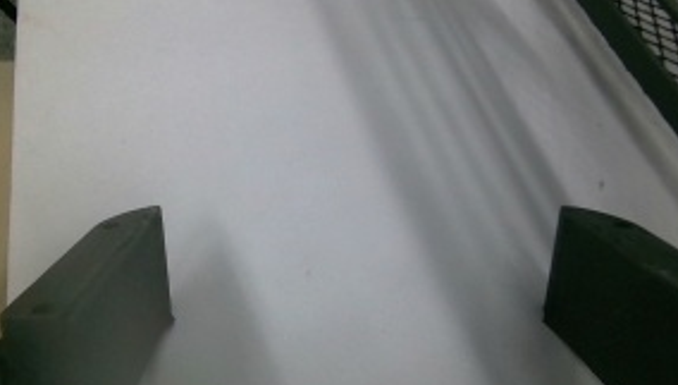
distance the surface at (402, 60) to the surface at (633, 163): 60 mm
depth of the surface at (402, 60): 138 mm
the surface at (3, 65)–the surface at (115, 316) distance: 240 mm
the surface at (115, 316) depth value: 70 mm
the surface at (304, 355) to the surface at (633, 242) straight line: 58 mm
